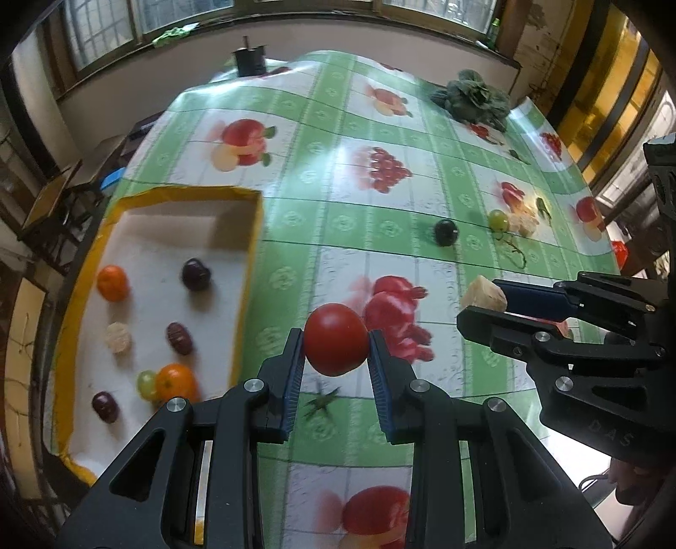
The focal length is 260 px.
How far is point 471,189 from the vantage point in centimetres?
31.2

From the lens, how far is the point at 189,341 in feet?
0.61

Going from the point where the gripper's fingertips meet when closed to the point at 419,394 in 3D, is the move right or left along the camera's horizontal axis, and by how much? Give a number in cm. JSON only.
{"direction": "right", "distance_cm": 2.8}

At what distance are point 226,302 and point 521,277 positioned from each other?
0.32m

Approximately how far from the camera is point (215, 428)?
6.4 cm

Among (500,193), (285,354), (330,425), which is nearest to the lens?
(285,354)

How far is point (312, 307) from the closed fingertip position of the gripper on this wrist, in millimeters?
95

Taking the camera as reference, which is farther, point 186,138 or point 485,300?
point 186,138

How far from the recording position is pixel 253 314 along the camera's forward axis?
0.709 feet

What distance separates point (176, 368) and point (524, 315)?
0.24 metres

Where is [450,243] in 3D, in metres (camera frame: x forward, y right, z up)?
(0.257, 0.123, 0.034)

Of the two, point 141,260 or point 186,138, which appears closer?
point 141,260

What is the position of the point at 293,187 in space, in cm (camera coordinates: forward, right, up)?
(28.7, -4.8, 10.2)

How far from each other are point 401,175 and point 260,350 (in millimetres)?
263

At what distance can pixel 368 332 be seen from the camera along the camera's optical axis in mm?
116

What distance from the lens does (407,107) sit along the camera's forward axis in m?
0.40

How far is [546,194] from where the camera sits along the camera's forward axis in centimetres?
34.3

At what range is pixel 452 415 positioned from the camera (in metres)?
0.06

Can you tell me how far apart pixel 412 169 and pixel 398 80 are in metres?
0.30

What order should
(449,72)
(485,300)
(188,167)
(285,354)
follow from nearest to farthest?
(285,354)
(485,300)
(188,167)
(449,72)

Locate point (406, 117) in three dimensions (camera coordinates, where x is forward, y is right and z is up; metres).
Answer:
(0.388, 0.126, 0.280)

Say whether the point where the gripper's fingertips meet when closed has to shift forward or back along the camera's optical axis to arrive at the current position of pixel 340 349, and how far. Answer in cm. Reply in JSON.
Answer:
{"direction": "back", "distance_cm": 2.6}

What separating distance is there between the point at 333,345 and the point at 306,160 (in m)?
0.27

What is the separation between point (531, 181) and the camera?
352 mm

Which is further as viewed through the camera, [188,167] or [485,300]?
[188,167]

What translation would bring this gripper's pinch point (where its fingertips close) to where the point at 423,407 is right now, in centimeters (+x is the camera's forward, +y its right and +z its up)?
(-6.1, 2.7, -0.6)

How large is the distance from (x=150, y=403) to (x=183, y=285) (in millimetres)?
114
